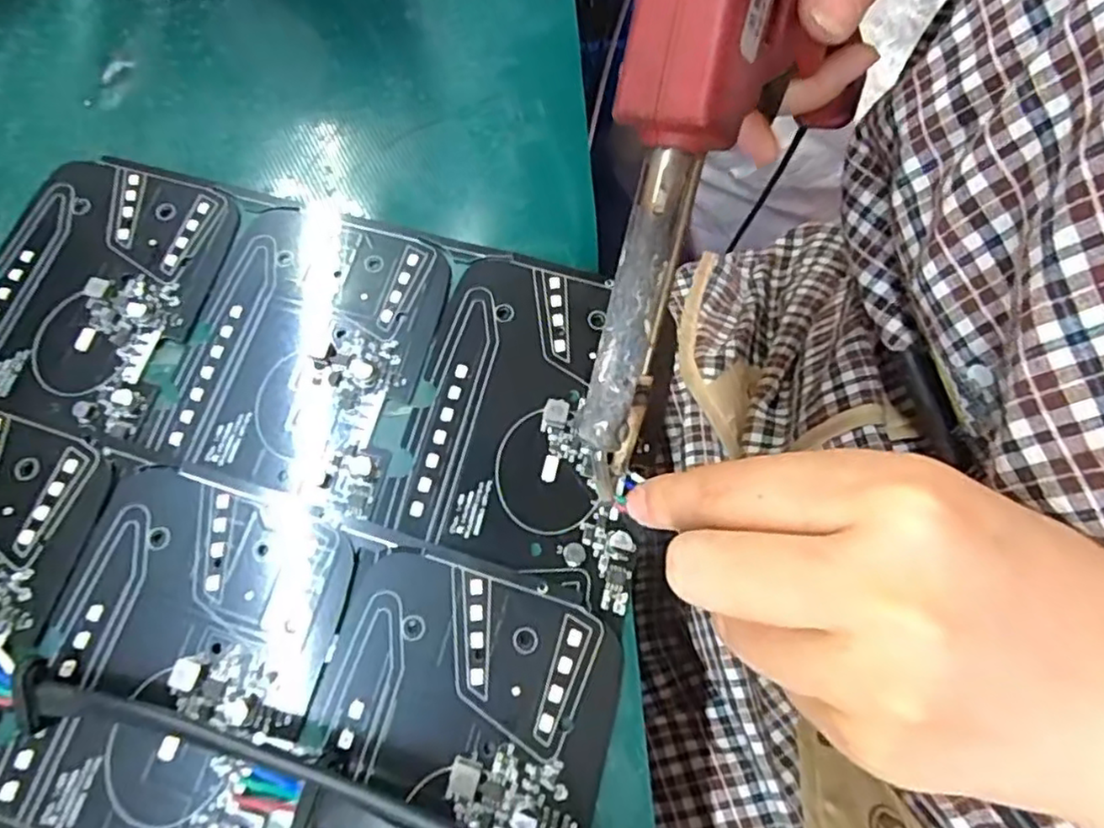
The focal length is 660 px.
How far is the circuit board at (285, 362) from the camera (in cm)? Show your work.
Opposite edges: (356, 222), (253, 489)
True size ≈ 9.5 cm
Apparent size = √((356 − 253)² + (489 − 222)²) = 286 px
Depth = focal length × true size / apparent size = 660 × 9.5 / 286 = 21.9 cm
